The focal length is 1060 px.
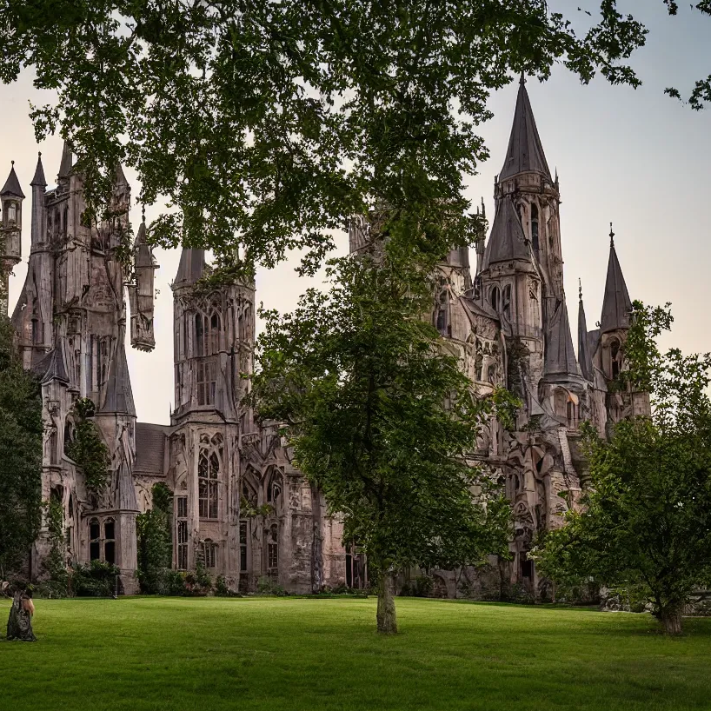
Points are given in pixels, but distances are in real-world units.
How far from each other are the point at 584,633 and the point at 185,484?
49181 millimetres

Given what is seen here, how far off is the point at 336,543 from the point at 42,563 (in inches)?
942

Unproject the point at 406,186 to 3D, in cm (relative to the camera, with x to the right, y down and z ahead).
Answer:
(88, -292, 1827)

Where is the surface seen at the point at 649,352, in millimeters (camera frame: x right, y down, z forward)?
(8464, -87, 30381)

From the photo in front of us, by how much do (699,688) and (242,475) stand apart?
6113cm

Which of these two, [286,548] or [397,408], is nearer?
[397,408]

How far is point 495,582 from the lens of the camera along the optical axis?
64.4 meters

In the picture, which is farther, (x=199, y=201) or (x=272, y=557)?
(x=272, y=557)

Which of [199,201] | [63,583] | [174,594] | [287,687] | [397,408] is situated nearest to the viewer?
[287,687]

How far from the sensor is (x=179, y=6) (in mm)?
18951

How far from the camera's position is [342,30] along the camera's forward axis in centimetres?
1628

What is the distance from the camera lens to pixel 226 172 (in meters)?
20.2

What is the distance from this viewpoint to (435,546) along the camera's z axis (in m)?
27.9

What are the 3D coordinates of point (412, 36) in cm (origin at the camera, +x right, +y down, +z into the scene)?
(100, -562, 1860)

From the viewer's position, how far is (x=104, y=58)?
729 inches

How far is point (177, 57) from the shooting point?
1843 centimetres

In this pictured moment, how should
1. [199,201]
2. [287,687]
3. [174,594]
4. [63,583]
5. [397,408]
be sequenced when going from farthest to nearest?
[174,594], [63,583], [397,408], [199,201], [287,687]

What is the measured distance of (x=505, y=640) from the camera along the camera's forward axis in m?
25.5

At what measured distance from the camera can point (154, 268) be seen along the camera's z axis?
79.5 metres

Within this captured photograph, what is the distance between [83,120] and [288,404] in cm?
1150

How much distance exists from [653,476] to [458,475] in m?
5.23

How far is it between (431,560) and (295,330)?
7.05 metres
